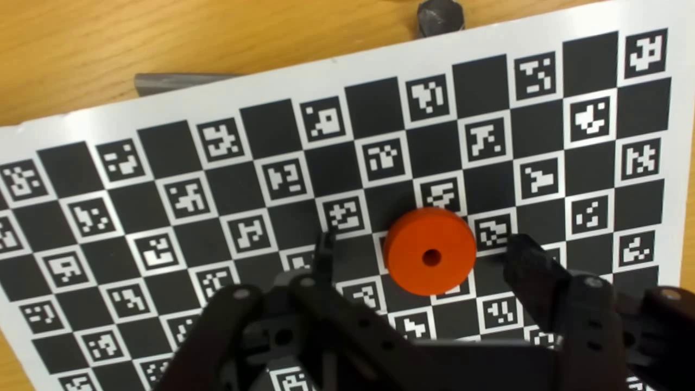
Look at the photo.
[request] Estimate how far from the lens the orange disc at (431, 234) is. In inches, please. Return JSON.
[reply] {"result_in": 6.2}
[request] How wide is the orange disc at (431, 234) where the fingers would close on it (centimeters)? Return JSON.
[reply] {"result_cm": 3.6}
